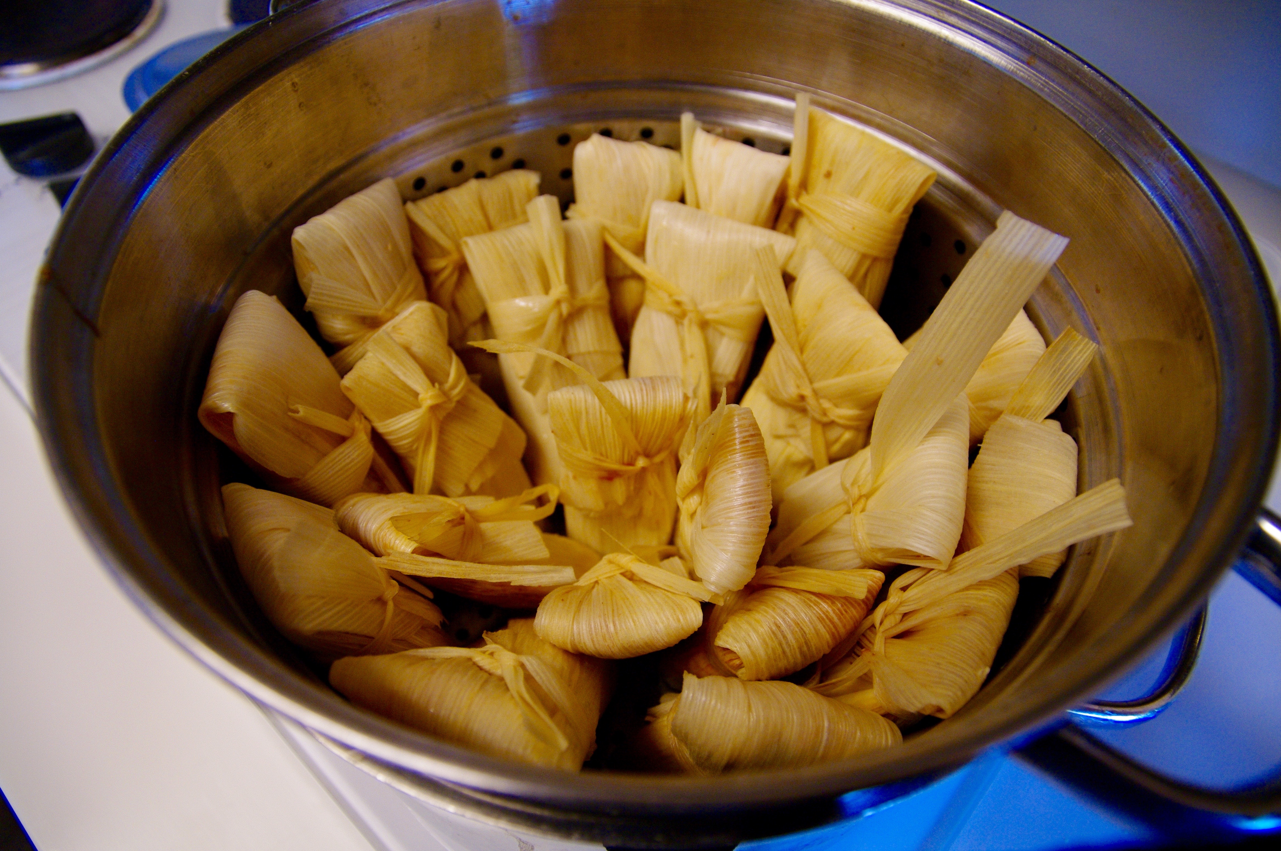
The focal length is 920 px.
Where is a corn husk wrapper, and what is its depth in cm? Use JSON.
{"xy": [962, 613], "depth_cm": 26.9}
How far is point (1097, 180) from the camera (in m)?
0.299
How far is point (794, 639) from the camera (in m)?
0.275
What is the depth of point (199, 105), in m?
0.292
